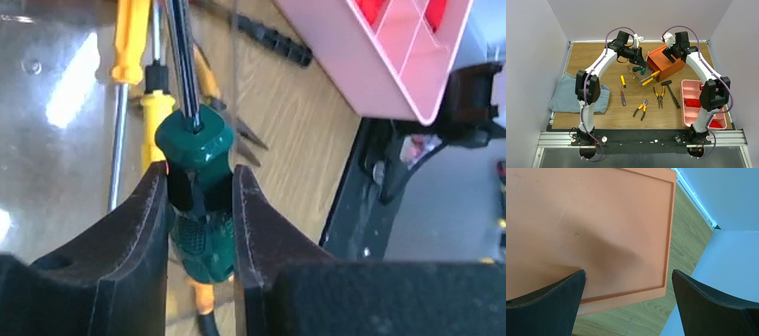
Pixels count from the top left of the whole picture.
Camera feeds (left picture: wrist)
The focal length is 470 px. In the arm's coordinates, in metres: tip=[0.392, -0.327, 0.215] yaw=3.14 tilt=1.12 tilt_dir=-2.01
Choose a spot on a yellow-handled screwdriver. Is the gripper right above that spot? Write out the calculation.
Yellow-handled screwdriver: at (130, 2)
Going straight down, the gripper lands at: (15, 163)
Gap right in the picture: about 0.024 m
Gap up in the picture: about 0.084 m
Picture right, in the arm's axes = (cos(yaw), sin(yaw)) = (cos(3.14), sin(3.14)) = (-1.000, 0.002)
Picture up, in the arm's axes = (-sin(yaw), cos(yaw)) = (-0.002, -1.000)
Move = gap right * picture right + gap up * picture up = 0.024 * (-1.000, 0.002) + 0.084 * (-0.002, -1.000) = (-0.024, -0.084) m
New position = tip + move = (0.392, -0.327) + (-0.024, -0.084) = (0.368, -0.411) m
Distance to move = sqrt((-0.024)^2 + (-0.084)^2) = 0.087 m
Lined up (within 0.02 m)? 0.087 >= 0.02, so no
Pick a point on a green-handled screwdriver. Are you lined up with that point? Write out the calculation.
Green-handled screwdriver: at (196, 150)
Going straight down, the gripper lands at: (15, 163)
Gap right in the picture: about -0.018 m (as if seen from straight overhead; perspective puts the point's pixel right of the landing spot)
Gap up in the picture: about 0.007 m
Picture right, in the arm's axes = (cos(yaw), sin(yaw)) = (cos(3.14), sin(3.14)) = (-1.000, 0.002)
Picture up, in the arm's axes = (-sin(yaw), cos(yaw)) = (-0.002, -1.000)
Move = gap right * picture right + gap up * picture up = -0.018 * (-1.000, 0.002) + 0.007 * (-0.002, -1.000) = (0.018, -0.007) m
New position = tip + move = (0.392, -0.327) + (0.018, -0.007) = (0.410, -0.334) m
Distance to move = sqrt(0.018^2 + (-0.007)^2) = 0.019 m
Lined up (within 0.02 m)? 0.019 < 0.02, so yes
